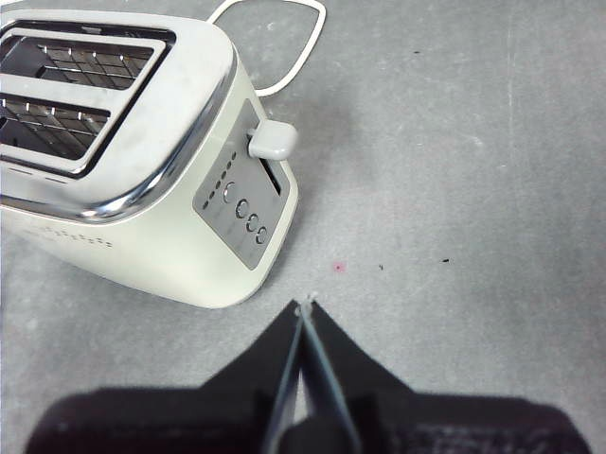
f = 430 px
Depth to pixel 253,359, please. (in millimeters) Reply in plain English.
Pixel 253,359 lies at roughly 91 mm from the camera.
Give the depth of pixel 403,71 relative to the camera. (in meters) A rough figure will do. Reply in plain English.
Pixel 403,71 is at a depth of 0.46 m.
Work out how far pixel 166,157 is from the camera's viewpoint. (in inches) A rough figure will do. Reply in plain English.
The distance from the camera to pixel 166,157 is 9 in.
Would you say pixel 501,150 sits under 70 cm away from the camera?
yes
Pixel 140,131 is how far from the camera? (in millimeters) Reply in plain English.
Pixel 140,131 is at a depth of 237 mm.
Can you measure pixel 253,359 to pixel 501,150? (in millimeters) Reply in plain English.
The segment joining pixel 253,359 and pixel 501,150 has a length of 362 mm.
